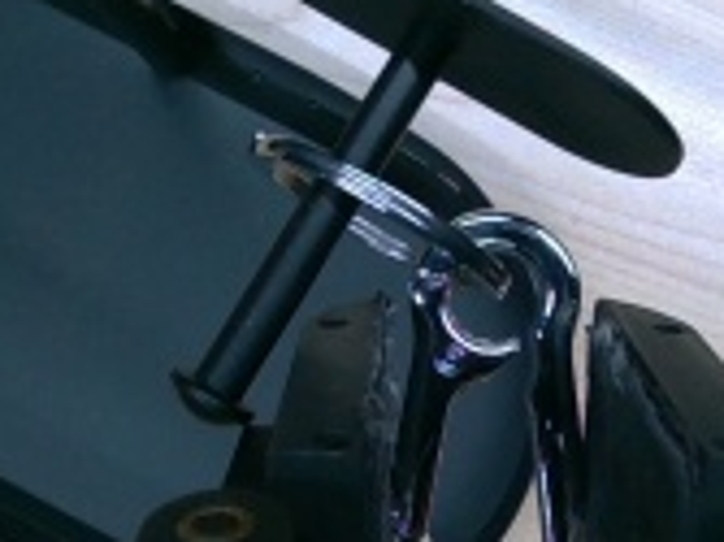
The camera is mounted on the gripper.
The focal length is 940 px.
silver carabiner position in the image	x=496, y=457
